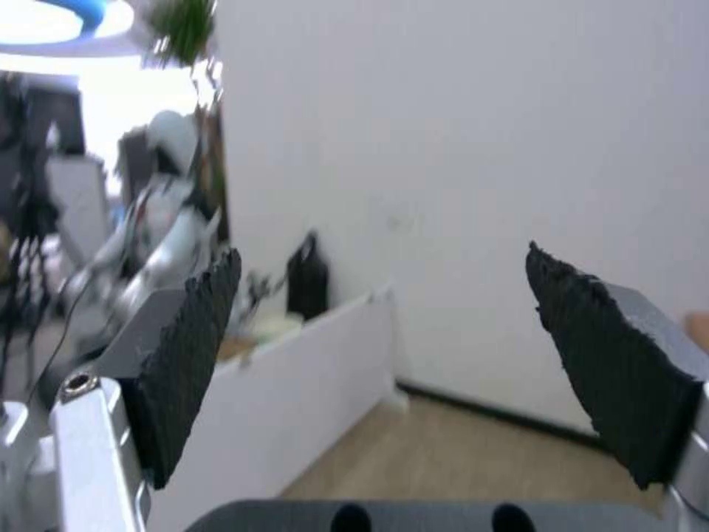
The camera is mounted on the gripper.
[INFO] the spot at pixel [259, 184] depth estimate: 7.0 feet
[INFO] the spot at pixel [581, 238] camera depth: 4.3 feet
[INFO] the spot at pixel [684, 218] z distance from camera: 3.7 feet
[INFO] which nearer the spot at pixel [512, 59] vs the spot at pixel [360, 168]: the spot at pixel [512, 59]
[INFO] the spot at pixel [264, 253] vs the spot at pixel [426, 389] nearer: the spot at pixel [426, 389]
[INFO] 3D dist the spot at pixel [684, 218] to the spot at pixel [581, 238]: 0.9 feet
